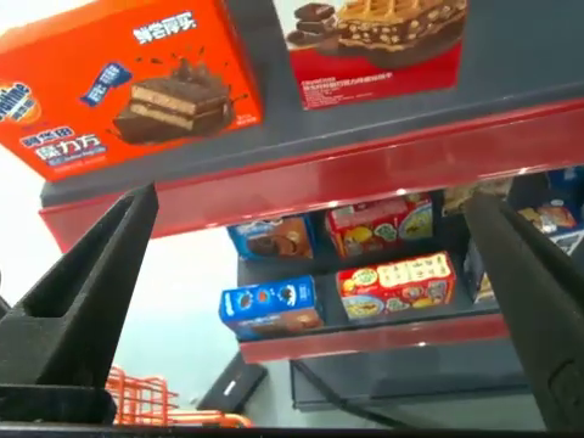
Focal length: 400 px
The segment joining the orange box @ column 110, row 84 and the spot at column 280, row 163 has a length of 110 mm.
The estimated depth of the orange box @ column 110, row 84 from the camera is 227 mm.
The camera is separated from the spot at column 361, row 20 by 210 mm.
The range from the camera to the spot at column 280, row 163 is 259 mm.
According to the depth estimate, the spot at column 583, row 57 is 240 mm from the camera.
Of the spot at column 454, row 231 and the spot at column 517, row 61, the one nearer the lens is the spot at column 517, row 61.
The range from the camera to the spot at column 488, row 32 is 268 mm.
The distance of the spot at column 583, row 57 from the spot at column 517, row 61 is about 34 mm.
